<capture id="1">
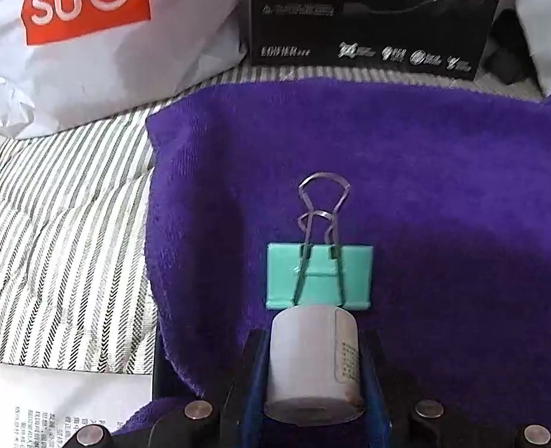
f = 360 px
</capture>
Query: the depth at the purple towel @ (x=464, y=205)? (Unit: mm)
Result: 181 millimetres.
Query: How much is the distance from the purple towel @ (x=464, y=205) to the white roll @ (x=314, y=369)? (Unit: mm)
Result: 137 millimetres.
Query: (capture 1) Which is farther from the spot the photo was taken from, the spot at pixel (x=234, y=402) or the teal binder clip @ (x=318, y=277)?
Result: The teal binder clip @ (x=318, y=277).
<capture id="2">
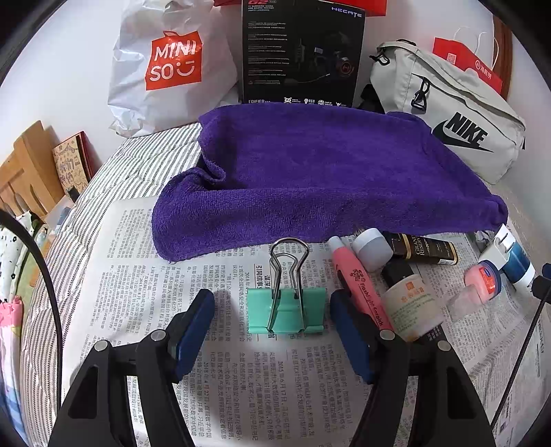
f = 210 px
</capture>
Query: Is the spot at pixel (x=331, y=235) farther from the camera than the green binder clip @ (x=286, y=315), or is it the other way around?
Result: The spot at pixel (x=331, y=235).
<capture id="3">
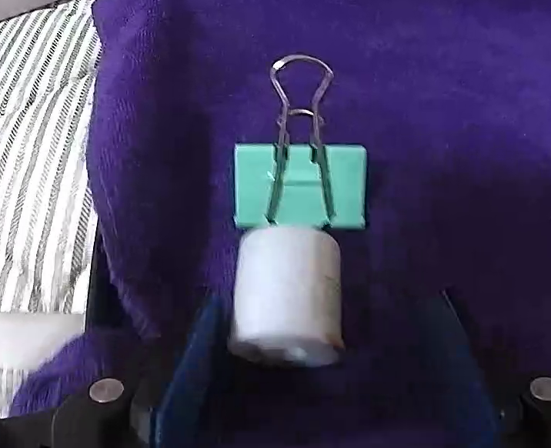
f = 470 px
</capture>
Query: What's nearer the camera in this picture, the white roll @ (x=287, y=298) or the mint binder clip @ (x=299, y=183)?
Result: The white roll.
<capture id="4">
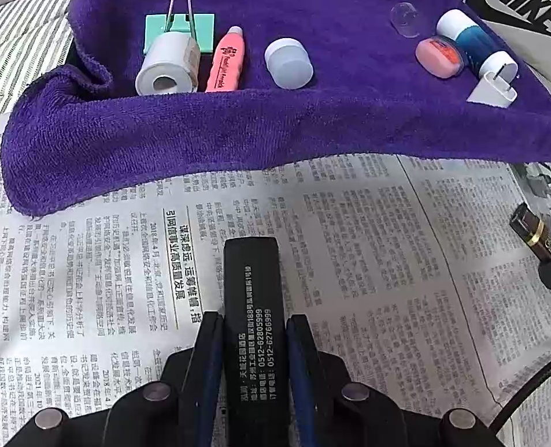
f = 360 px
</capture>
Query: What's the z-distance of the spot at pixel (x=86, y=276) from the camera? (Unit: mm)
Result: 123 millimetres.
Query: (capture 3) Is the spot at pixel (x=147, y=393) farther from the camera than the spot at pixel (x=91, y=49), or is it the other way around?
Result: The spot at pixel (x=91, y=49).
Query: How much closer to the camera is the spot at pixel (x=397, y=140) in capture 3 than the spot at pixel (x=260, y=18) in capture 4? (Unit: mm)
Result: 53 millimetres.
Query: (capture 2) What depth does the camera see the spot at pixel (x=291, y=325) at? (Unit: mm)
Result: 105 millimetres.
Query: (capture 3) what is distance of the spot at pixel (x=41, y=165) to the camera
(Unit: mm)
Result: 182 millimetres.
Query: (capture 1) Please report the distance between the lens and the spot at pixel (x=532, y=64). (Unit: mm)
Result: 283 millimetres.
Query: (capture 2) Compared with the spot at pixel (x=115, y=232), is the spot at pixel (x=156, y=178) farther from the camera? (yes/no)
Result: Yes.
